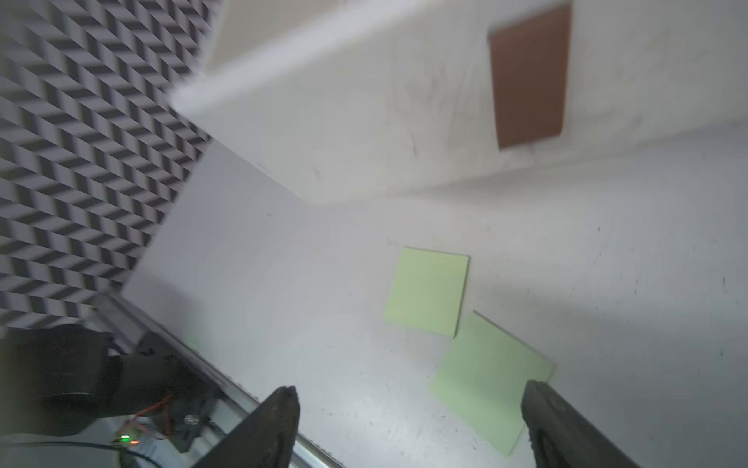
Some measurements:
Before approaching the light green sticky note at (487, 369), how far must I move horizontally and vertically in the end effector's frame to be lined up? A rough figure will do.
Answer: right: 8 centimetres; down: 11 centimetres
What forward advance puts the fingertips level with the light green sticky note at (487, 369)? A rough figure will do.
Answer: 10 centimetres
